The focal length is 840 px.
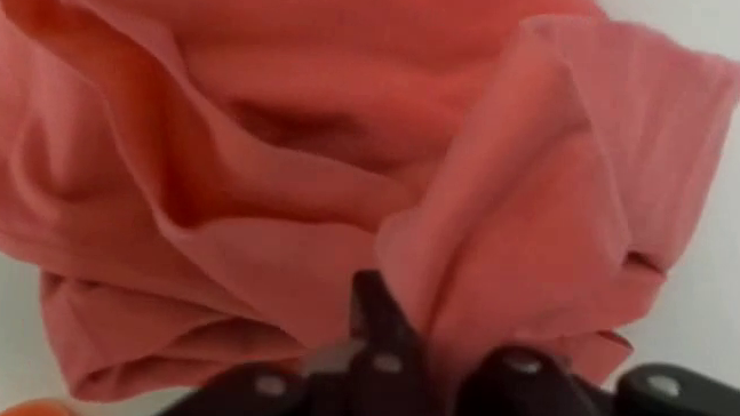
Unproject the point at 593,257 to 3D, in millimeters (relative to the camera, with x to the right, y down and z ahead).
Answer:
(36, 8, 143)

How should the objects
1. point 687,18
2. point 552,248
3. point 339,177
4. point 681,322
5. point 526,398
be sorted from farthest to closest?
point 681,322 > point 687,18 > point 339,177 > point 552,248 > point 526,398

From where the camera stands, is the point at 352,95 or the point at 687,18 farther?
the point at 687,18

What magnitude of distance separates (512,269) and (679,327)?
0.718 ft

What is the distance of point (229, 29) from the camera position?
0.21 m

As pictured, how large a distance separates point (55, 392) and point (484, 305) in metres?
0.30

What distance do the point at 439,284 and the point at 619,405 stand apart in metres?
0.04

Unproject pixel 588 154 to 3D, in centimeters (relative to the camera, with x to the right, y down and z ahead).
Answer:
(3.5, -0.9, 14.3)

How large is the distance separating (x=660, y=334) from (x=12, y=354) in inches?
10.95

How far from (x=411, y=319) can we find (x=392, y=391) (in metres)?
0.03

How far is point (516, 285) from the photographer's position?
14.3 cm

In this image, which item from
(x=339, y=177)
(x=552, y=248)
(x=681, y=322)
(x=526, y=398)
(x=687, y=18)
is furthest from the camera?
(x=681, y=322)

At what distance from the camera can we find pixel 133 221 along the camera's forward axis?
22.6 centimetres

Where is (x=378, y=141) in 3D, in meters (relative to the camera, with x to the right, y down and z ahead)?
(0.002, -0.018, 0.223)

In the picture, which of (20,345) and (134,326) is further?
(20,345)

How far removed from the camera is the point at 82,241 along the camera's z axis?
224 mm

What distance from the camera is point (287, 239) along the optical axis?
0.700 ft

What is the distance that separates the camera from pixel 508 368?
12.9 cm

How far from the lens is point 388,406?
0.12 metres

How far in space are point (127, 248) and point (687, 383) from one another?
0.491 ft

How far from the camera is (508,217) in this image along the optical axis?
0.15m

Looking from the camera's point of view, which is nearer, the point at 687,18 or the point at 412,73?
the point at 412,73

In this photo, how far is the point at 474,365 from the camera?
13.7 centimetres
